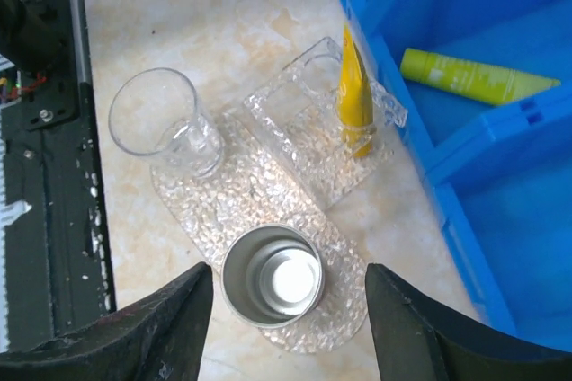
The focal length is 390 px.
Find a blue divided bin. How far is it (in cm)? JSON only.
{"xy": [551, 170], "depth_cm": 35.1}
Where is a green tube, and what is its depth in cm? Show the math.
Location: (493, 84)
Edge pixels: (475, 99), (482, 62)
Span in the image = √((482 - 475)² + (99 - 62)²) = 38 px
Real span ≈ 3.4 cm
Depth = focal length · real span / span in the image = 390 · 3.4 / 38 = 34.9 cm
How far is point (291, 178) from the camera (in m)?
0.40
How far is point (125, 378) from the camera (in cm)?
7.2
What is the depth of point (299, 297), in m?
0.34
